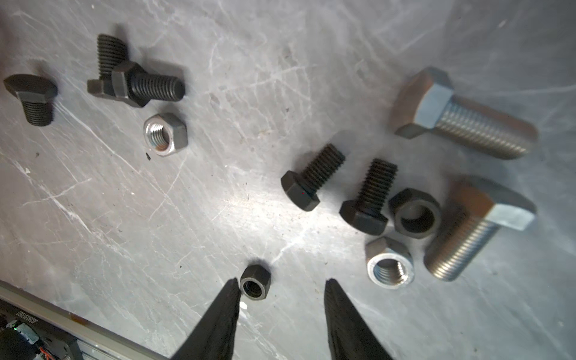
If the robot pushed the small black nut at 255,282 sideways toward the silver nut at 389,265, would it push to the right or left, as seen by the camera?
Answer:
Right
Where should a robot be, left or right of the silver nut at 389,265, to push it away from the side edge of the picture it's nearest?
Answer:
Right
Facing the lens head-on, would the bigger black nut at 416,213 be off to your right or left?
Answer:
Left
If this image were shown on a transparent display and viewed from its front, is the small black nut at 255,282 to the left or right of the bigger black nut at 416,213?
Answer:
Left
